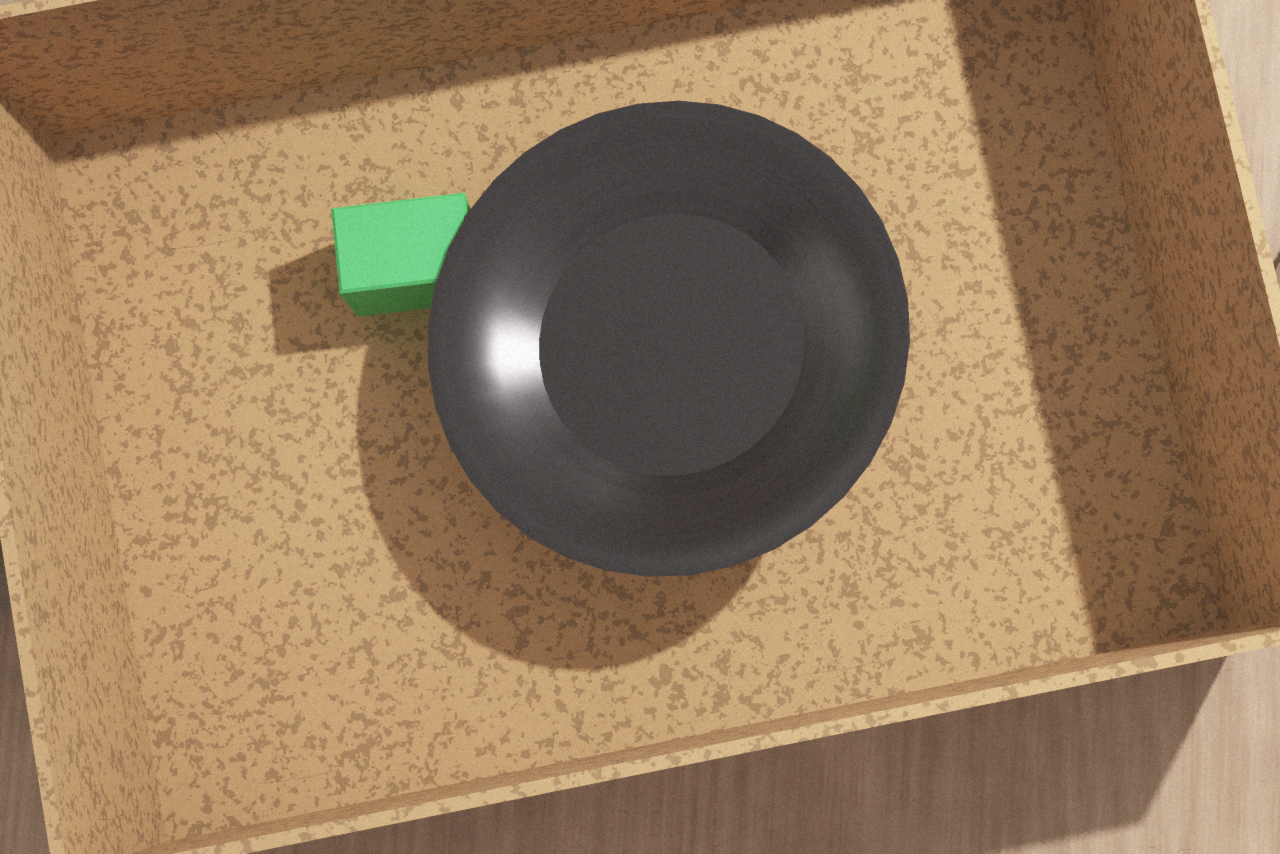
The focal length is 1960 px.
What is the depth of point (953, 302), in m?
0.694
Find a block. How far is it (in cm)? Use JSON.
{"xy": [394, 251], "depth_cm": 65.2}
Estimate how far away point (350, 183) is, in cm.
70.0
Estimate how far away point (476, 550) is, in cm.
68.3
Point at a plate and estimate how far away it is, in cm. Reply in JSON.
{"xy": [668, 338], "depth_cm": 64.8}
